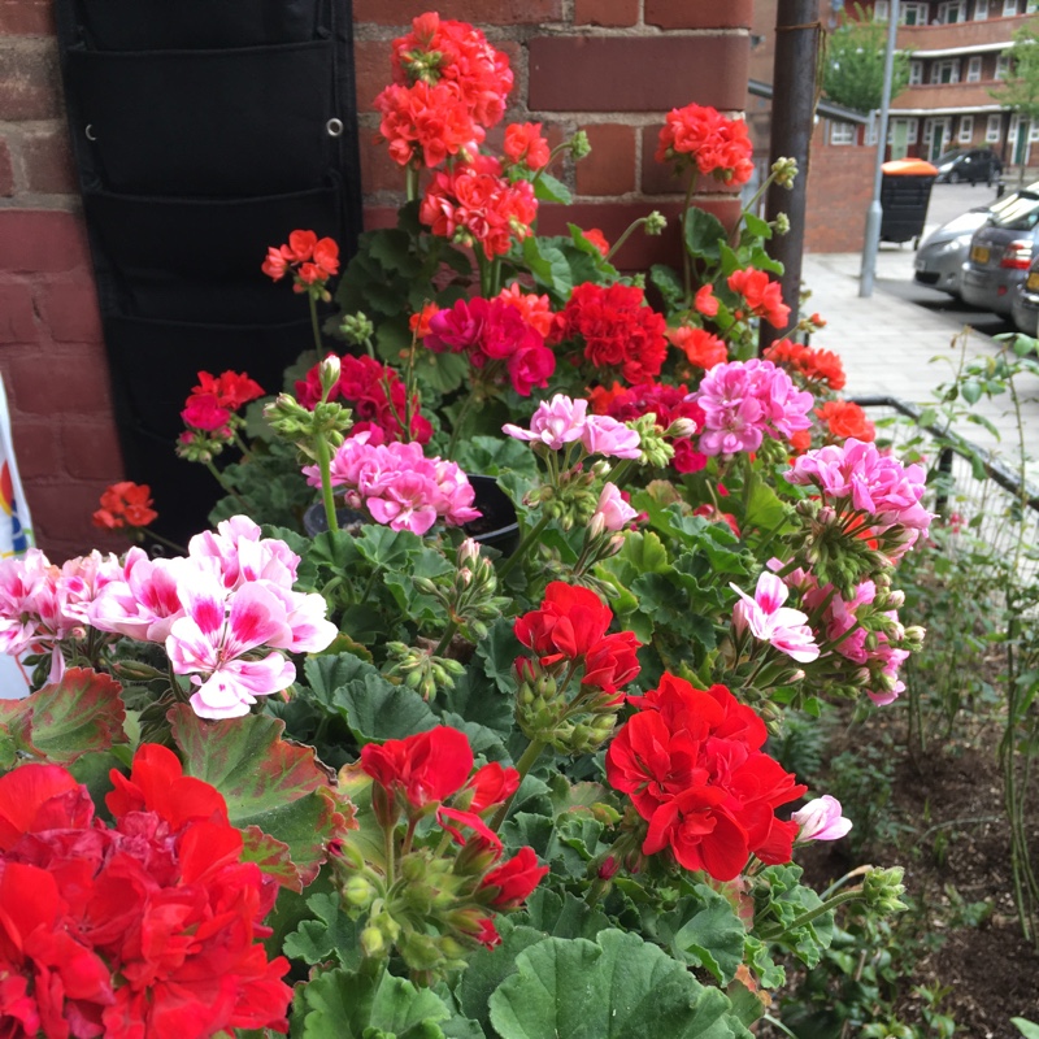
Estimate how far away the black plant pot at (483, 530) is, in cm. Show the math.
Edge pixels: (305, 512), (519, 531)
True size ≈ 23.0 cm
Size in the image = √((519 − 305)² + (531 − 512)²) = 215 px
Focal length ≈ 1020 px
Depth = focal length × true size ÷ size in the image = 1020 × 23.0 ÷ 215 = 109.1 cm
